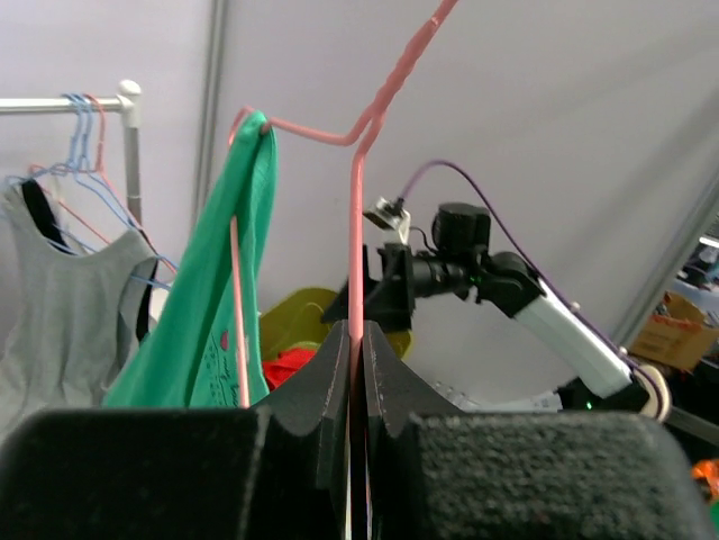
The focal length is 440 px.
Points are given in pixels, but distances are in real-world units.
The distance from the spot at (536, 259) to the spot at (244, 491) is 35.8 inches.
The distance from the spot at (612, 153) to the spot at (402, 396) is 32.8 inches.
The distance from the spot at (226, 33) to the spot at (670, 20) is 33.5 inches.
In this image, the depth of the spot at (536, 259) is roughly 34.3 inches.
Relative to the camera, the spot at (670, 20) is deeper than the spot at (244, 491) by 25.0 inches.
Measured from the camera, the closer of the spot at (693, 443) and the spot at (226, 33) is the spot at (226, 33).
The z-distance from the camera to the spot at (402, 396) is 3.2 inches.
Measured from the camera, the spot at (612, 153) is 29.9 inches away.
